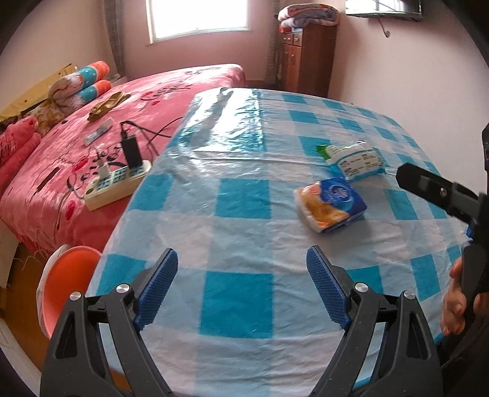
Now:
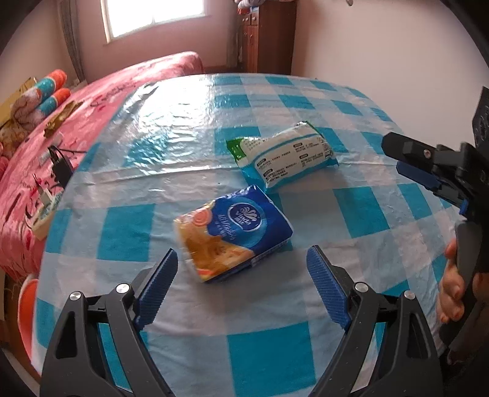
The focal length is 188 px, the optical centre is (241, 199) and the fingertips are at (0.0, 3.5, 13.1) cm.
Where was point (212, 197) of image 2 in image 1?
[312, 181]
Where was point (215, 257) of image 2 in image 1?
[326, 215]
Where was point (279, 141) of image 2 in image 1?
[353, 151]
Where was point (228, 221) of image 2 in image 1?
[331, 194]
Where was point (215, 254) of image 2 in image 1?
[326, 213]
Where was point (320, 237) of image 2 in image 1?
[378, 215]
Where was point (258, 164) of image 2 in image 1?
[340, 164]
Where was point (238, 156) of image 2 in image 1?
[325, 157]
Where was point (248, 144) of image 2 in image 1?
[333, 150]
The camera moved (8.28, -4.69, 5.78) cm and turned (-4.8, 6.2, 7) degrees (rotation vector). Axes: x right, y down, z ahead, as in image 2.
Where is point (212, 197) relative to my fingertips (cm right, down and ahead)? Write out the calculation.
Same point in image 1: (312, 181)
Lens distortion: small
With the camera's turn undone = (312, 181) rotated by (4.8, -6.2, -7) degrees = (287, 159)
Parallax in x = 287 - 212 = 75 px
Pixels from centre = 287 - 241 = 46 px
Depth = (focal length * move right - pixels from centre * move ahead) / parallax = (188 * 8.28 - 46 * 5.78) / 75 = (1556.64 - 265.88) / 75 = 1290.76 / 75 = 17.2 cm
Right of the camera = (x - centre x) * depth / focal length = (212 - 241) * 17.2 / 188 = -2.7 cm
Down from the camera = (y - centre y) * depth / focal length = (197 - 199) * 17.2 / 188 = -0.2 cm
From the fingertips = (right, down, depth) - fingertips = (-2.7, -0.2, 17.2) - (0.0, 3.5, 13.1) = (-2.7, -3.7, 4.1) cm
Would closing now pinch that exact spot? no
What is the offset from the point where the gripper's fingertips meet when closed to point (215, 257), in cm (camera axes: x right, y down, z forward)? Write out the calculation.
Same point in image 1: (326, 215)
Lens distortion: too large to triangulate
Depth by eye: about 12.0 cm
Right of the camera: about -1.8 cm
Down from the camera: about 3.9 cm
From the fingertips = (right, down, depth) - fingertips = (-1.8, 3.9, 12.0) - (0.0, 3.5, 13.1) = (-1.8, 0.4, -1.1) cm
Would closing now pinch that exact spot? yes
